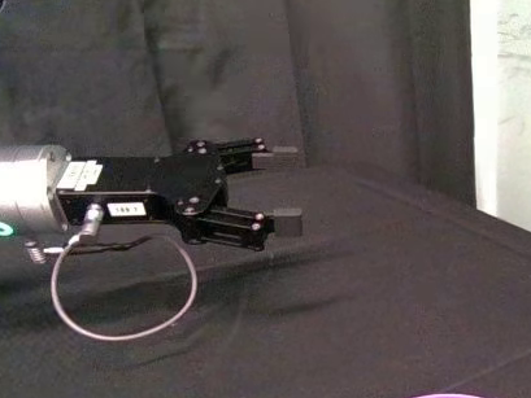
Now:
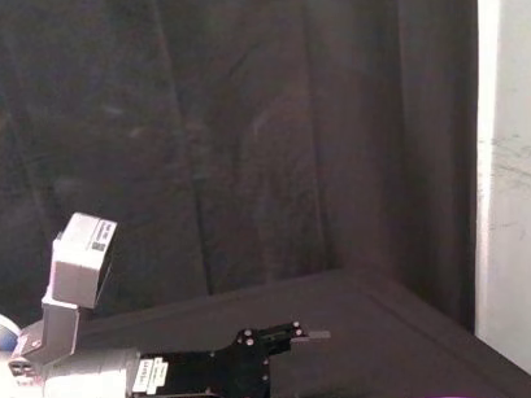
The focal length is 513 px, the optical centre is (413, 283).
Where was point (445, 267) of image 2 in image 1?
[442, 172]
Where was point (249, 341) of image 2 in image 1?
[202, 150]
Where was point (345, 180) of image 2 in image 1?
[328, 65]
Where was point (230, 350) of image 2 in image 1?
[178, 158]
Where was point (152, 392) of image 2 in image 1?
[81, 189]
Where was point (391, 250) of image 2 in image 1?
[382, 150]
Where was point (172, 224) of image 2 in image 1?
[137, 105]
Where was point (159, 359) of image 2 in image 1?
[92, 162]
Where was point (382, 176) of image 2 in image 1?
[368, 64]
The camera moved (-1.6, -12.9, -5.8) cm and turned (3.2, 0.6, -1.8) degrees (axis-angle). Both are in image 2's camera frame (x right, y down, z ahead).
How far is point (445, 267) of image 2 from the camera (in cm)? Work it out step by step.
In image 1: (442, 172)
Lens distortion: small
Without the rotation = (442, 172) rotated by (-3.2, -0.6, 1.8) degrees = (439, 203)
Shift in y = 203 - 267 = -64 px
Pixels from centre = 203 - 283 = -80 px
Depth = (focal length * move down - pixels from centre * move ahead) / shift = (513 * (-12.9) - (-80) * (-5.8)) / (-64) = (-6617.7 - 464) / (-64) = -7081.7 / (-64) = 110.7 cm
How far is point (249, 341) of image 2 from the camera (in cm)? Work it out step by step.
In image 1: (202, 150)
Lens distortion: small
Without the rotation = (202, 150) rotated by (-3.2, -0.6, 1.8) degrees = (202, 173)
Shift in y = 173 - 341 = -168 px
Pixels from centre = 173 - 283 = -110 px
Depth = (focal length * move down - pixels from centre * move ahead) / shift = (513 * (-12.9) - (-110) * (-5.8)) / (-168) = (-6617.7 - 638) / (-168) = -7255.7 / (-168) = 43.2 cm
